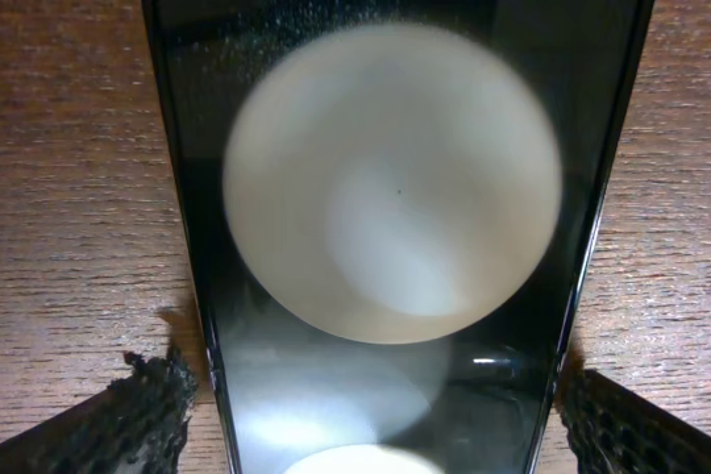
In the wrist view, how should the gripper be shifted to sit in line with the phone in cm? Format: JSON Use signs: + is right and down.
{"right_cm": 0.1, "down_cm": -3.9}

